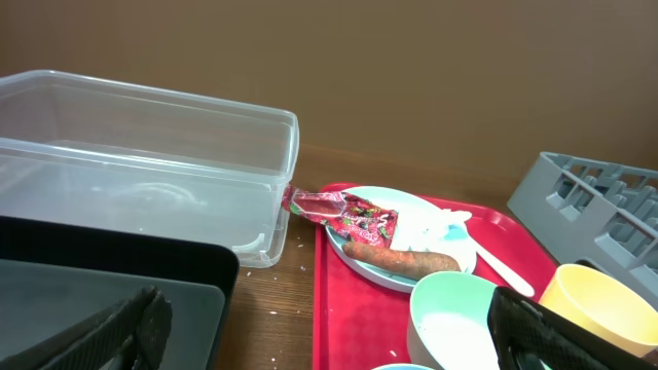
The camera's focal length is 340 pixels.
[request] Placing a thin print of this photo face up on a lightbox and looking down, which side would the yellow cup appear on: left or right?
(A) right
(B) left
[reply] A
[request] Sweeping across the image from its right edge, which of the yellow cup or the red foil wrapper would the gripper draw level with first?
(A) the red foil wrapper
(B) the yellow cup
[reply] B
